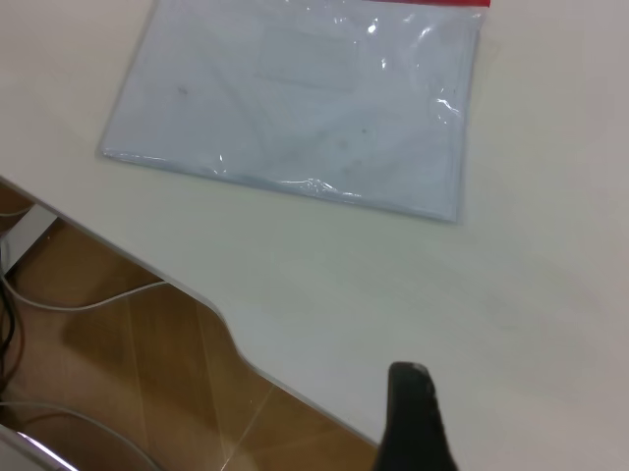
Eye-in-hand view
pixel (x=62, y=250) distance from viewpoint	133 centimeters
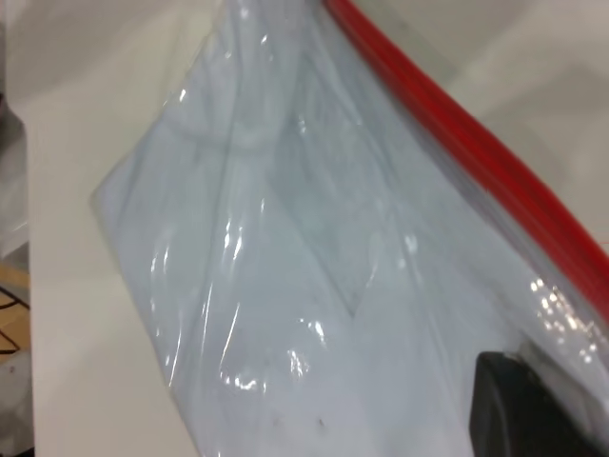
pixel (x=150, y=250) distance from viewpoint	32 centimeters
